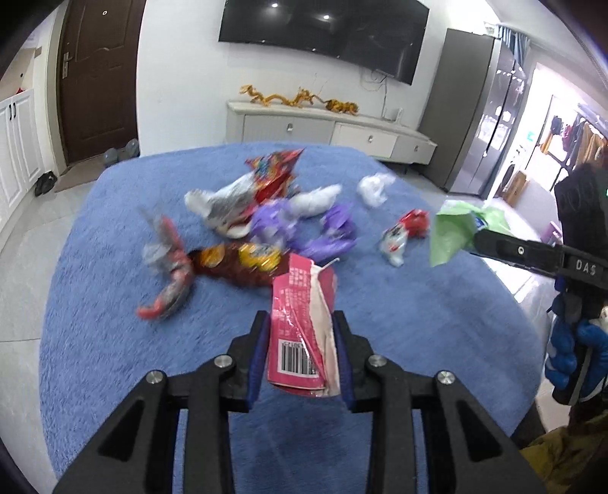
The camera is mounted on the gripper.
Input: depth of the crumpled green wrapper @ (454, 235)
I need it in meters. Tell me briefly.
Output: Its depth is about 0.135 m.
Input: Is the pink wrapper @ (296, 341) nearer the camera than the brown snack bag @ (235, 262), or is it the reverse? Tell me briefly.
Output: The closer one is the pink wrapper.
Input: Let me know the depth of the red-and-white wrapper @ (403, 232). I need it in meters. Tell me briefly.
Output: Depth: 0.261 m.
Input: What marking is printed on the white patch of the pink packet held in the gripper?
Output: A black-and-white barcode
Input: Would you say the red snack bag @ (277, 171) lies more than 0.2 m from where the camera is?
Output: yes
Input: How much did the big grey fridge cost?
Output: I can't tell what the fridge cost from a photo.
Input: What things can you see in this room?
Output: There are crumpled wrappers on a blue-covered table, black grippers, a TV, a low white cabinet with golden dragon-like ornaments, a fridge and a dark door.
